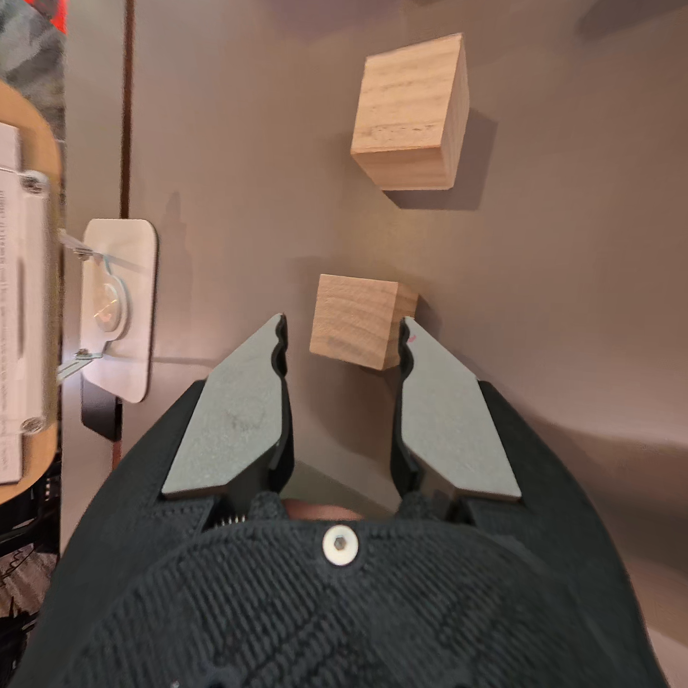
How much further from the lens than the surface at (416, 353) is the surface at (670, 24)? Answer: 36 mm.
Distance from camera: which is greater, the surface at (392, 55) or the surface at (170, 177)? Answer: The surface at (170, 177).
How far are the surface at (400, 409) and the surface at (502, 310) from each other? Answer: 133 mm.
